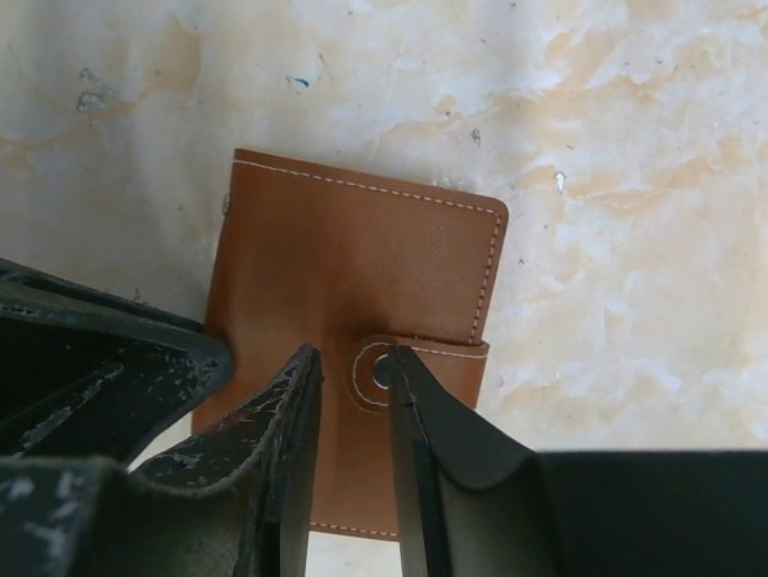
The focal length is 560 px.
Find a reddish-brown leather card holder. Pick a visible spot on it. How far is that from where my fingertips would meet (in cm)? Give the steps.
Where the fingertips would meet: pixel (356, 355), depth ≈ 14.9 cm
Reddish-brown leather card holder: pixel (361, 253), depth ≈ 16.4 cm
Ahead = object depth − fingertip depth = 16.4 − 14.9 = 1.5 cm
Right of the fingertips ≈ 0.1 cm
Down from the fingertips ≈ -2.7 cm
Total distance = √(ahead² + right² + down²) = √(1.5² + 0.1² + (-2.7)²) = 3.1 cm
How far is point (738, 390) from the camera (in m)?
0.19
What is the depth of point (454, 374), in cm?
17.2
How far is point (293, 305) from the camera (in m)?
0.17
